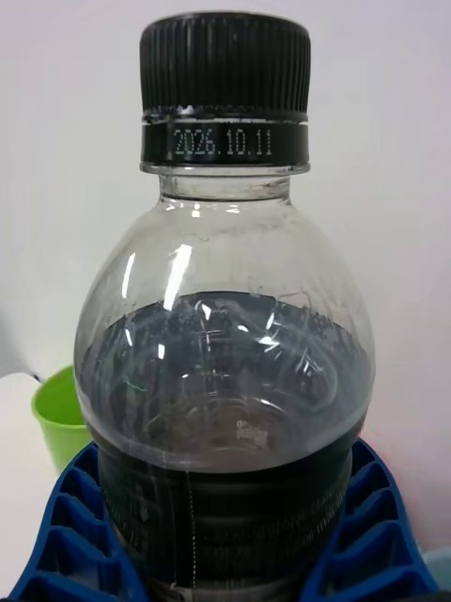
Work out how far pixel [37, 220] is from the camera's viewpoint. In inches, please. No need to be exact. About 25 inches.
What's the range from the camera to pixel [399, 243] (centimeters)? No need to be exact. About 26 centimeters.
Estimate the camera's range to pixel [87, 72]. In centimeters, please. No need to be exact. About 42 centimeters.
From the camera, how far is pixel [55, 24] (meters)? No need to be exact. About 0.43 meters.
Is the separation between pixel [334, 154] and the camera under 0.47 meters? Yes.
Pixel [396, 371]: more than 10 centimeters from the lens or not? Yes.
